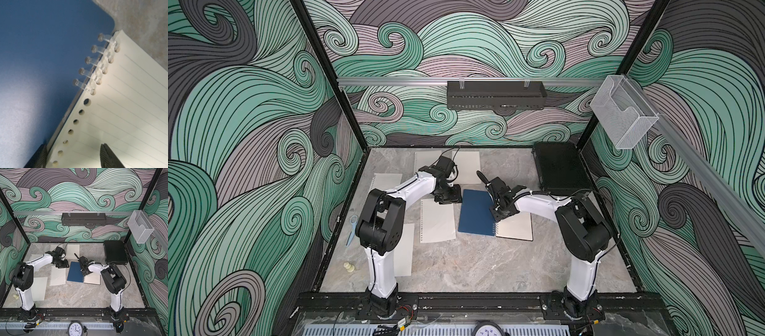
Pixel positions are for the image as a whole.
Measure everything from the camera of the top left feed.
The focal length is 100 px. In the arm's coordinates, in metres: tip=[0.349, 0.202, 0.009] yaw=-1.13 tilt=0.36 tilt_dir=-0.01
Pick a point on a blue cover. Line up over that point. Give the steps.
Blue cover: pixel (1, 80)
Going straight down, the gripper lands at: (71, 147)
Error right in the image ≈ -0.056 m
Error up in the image ≈ 0.060 m
Image right, in the arm's axes = (cos(yaw), sin(yaw)) = (cos(-1.13), sin(-1.13)) = (0.427, -0.904)
Image up, in the arm's axes = (-sin(yaw), cos(yaw)) = (0.904, 0.427)
Move = error right × image right + error up × image up = -0.056 × (0.427, -0.904) + 0.060 × (0.904, 0.427) = (0.030, 0.076) m
New position = tip + move = (0.349, 0.202) + (0.030, 0.076) = (0.379, 0.278) m
Length of the move = √(0.030² + 0.076²) = 0.082 m
Lined up to begin with (within 0.02 m)? 0.082 ≥ 0.02, so no
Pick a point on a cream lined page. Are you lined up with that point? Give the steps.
Cream lined page: pixel (145, 111)
Going straight down, the gripper lands at: (71, 147)
Error right in the image ≈ 0.081 m
Error up in the image ≈ 0.028 m
Image right, in the arm's axes = (cos(yaw), sin(yaw)) = (cos(-1.13), sin(-1.13)) = (0.427, -0.904)
Image up, in the arm's axes = (-sin(yaw), cos(yaw)) = (0.904, 0.427)
Move = error right × image right + error up × image up = 0.081 × (0.427, -0.904) + 0.028 × (0.904, 0.427) = (0.060, -0.061) m
New position = tip + move = (0.349, 0.202) + (0.060, -0.061) = (0.409, 0.141) m
Length of the move = √(0.060² + (-0.061)²) = 0.086 m
Lined up (within 0.02 m)? 0.086 ≥ 0.02, so no
